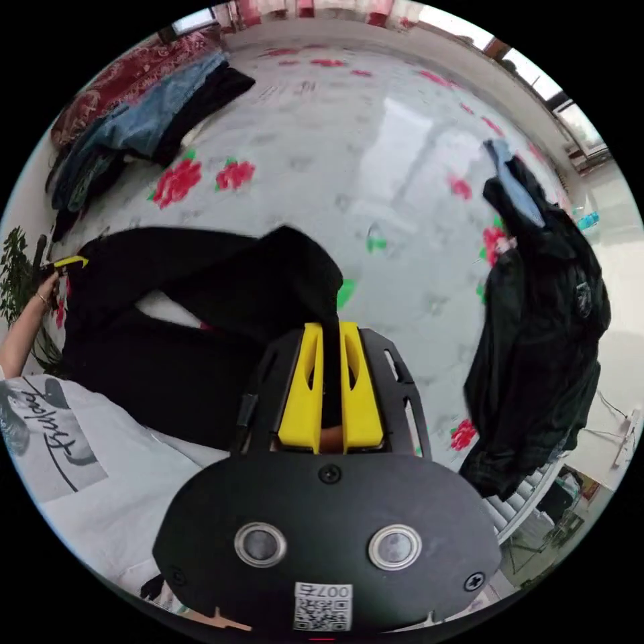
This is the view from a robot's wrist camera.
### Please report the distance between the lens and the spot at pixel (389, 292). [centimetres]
31.4

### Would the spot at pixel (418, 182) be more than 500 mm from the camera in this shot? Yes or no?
No.

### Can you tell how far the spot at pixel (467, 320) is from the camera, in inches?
12.9

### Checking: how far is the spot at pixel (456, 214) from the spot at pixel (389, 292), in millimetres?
270

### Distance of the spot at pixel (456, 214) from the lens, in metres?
0.315

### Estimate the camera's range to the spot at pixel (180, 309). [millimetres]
279

